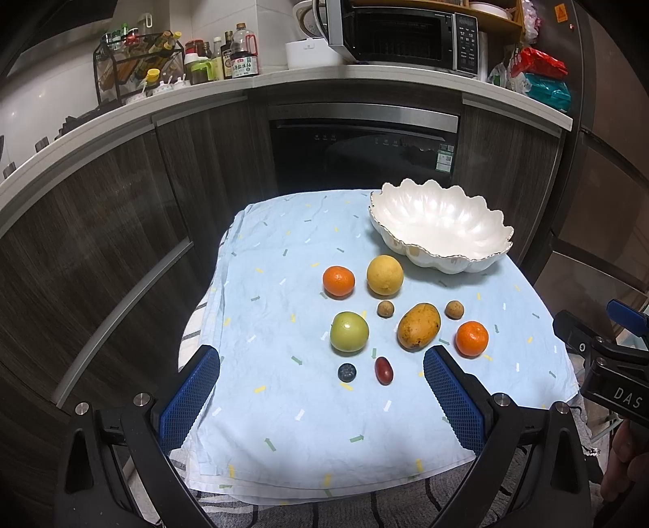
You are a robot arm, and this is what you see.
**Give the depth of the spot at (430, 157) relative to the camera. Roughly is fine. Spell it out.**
Sixty centimetres

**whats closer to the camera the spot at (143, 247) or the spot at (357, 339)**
The spot at (357, 339)

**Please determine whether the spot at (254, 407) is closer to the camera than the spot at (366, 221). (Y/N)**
Y

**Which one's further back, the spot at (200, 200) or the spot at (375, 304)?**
The spot at (200, 200)

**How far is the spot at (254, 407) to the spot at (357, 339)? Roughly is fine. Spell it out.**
Fourteen centimetres

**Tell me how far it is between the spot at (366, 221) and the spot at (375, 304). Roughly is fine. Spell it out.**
Twenty-two centimetres

